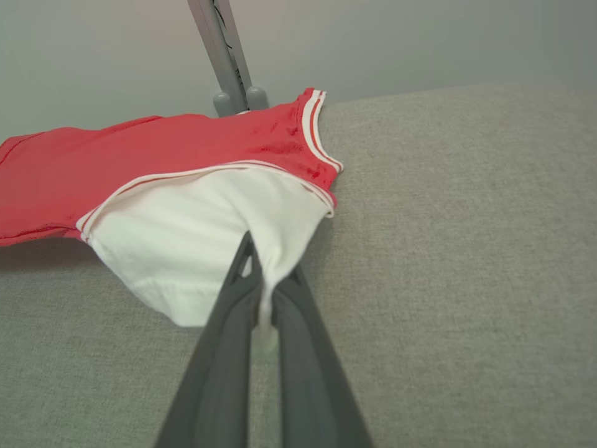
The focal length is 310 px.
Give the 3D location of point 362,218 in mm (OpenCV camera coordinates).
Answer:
(44, -4, 216)

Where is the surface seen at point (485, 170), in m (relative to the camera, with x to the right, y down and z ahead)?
(0.135, -0.039, 0.230)

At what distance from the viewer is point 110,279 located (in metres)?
0.21

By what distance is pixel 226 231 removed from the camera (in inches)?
5.13

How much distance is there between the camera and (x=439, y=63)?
528 millimetres

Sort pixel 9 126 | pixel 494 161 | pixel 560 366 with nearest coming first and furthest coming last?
pixel 560 366 < pixel 494 161 < pixel 9 126

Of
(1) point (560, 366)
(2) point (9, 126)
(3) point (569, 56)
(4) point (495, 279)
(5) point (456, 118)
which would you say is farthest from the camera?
(2) point (9, 126)

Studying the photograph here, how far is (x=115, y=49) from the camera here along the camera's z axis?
51.4 centimetres

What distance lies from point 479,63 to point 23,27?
0.80 m

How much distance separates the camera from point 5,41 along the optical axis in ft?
1.63

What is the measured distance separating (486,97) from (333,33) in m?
0.31

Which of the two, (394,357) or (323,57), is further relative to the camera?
(323,57)

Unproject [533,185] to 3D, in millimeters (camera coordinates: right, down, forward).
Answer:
(159, -26, 217)

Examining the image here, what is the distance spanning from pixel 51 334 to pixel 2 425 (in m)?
0.06

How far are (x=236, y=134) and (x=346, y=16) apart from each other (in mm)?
326

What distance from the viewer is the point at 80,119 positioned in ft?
2.10

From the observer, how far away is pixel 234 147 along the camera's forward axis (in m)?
0.28

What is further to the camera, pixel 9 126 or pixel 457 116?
pixel 9 126

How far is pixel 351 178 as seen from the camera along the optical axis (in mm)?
241

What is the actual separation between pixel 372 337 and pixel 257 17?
0.51 m

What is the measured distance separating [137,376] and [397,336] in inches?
5.91

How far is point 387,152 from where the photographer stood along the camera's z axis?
25.5cm
